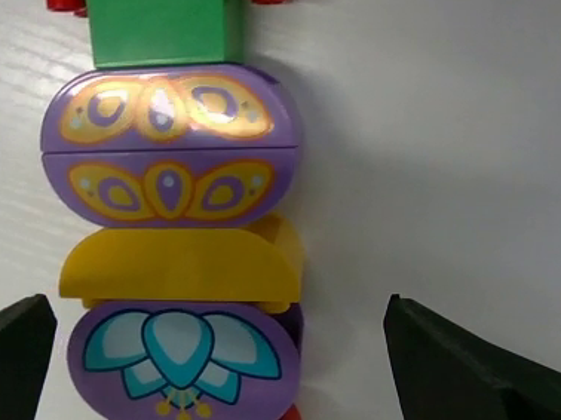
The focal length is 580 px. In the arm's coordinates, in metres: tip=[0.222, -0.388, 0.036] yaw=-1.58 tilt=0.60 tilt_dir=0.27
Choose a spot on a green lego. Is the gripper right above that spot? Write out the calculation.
Green lego: pixel (174, 18)
Spot straight below the gripper: (218, 314)
Gap right in the picture ≈ -0.009 m
Gap up in the picture ≈ 0.071 m
Picture right, in the arm's axes = (cos(yaw), sin(yaw)) = (cos(-1.58), sin(-1.58)) = (-0.009, -1.000)
Picture up, in the arm's axes = (-sin(yaw), cos(yaw)) = (1.000, -0.009)
Move = gap right × picture right + gap up × picture up = -0.009 × (-0.009, -1.000) + 0.071 × (1.000, -0.009) = (0.071, 0.008) m
New position = tip + move = (0.222, -0.388) + (0.071, 0.008) = (0.293, -0.380) m
Distance to move = √(0.071² + 0.008²) = 0.071 m
Lined up (within 0.02 m)? 0.071 ≥ 0.02, so no
